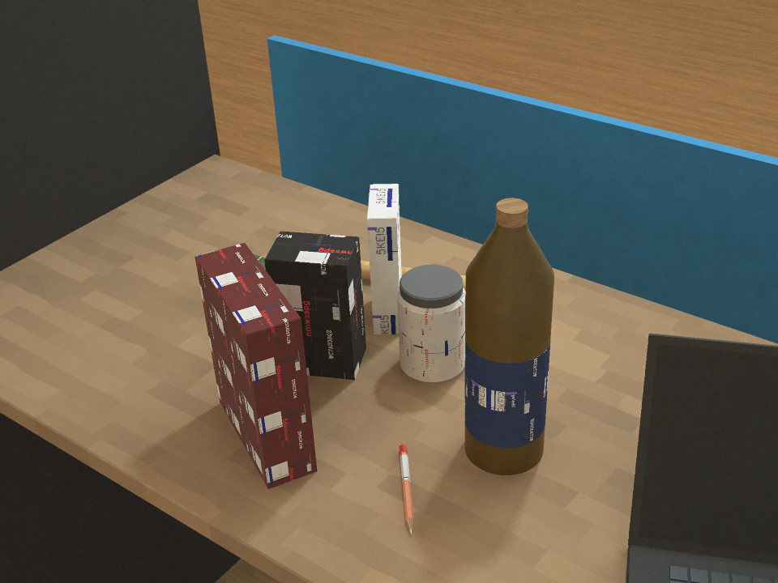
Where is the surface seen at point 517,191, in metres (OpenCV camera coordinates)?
(0.207, -0.162, 1.652)

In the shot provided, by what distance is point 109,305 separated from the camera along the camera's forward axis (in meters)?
1.411

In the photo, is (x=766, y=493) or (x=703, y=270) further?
(x=703, y=270)

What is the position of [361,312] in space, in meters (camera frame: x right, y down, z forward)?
(-0.034, 0.027, 1.264)

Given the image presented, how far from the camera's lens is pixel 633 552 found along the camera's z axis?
1.001 metres

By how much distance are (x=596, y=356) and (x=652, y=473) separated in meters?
0.294

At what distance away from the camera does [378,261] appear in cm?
126.8

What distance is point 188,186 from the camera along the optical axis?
5.544 ft

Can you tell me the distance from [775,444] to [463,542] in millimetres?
318

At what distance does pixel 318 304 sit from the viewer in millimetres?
1201

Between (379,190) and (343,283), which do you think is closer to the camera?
(343,283)

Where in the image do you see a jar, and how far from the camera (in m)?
(431,323), 1.189 m

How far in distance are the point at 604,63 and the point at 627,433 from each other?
360.2 centimetres

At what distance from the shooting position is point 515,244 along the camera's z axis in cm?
97.5

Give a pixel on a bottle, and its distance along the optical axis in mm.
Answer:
[507, 346], 1013 mm

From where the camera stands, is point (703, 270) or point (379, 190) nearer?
point (379, 190)

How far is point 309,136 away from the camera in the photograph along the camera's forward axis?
1885mm

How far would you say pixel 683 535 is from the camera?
0.998m

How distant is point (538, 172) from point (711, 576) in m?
0.786
